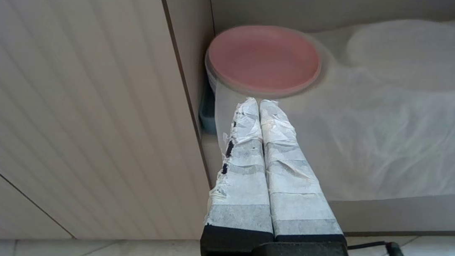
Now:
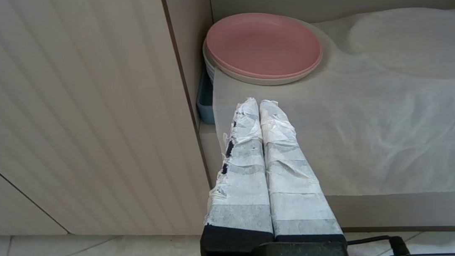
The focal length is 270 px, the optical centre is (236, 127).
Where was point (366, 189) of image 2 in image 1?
[363, 196]
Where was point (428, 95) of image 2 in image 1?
[422, 107]
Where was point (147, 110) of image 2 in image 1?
[152, 122]
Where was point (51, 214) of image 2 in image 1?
[56, 219]
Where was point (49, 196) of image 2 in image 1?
[55, 202]
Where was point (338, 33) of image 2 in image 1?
[336, 44]
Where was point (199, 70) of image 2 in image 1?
[201, 81]
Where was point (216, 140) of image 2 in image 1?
[218, 149]
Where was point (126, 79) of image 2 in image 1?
[132, 94]
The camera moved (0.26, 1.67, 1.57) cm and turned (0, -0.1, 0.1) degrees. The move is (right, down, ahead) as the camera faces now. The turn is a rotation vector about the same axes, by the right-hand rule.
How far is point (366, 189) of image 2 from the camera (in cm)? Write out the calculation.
In image 1: (363, 196)
Lens distortion: small
Corrected for the turn = (363, 196) rotated by (0, 0.1, -0.1) degrees = (364, 196)
Disparity in y = 196 - 189 = 7 px, too small to triangulate
Estimated depth ≈ 49.6 cm
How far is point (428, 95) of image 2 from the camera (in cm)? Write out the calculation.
In image 1: (422, 107)
Lens distortion: small
Corrected for the turn = (422, 107) rotated by (0, 0.1, -0.1) degrees = (423, 107)
Disparity in y = 107 - 95 = 12 px
Pixels from centre = 107 - 127 = -20 px
Depth = (focal length * move down - pixels from centre * move ahead) / disparity = (270 * 1.67 - (-20) * 1.57) / 12 = (450.9 - (-31.4)) / 12 = 482.3 / 12 = 40.2 cm
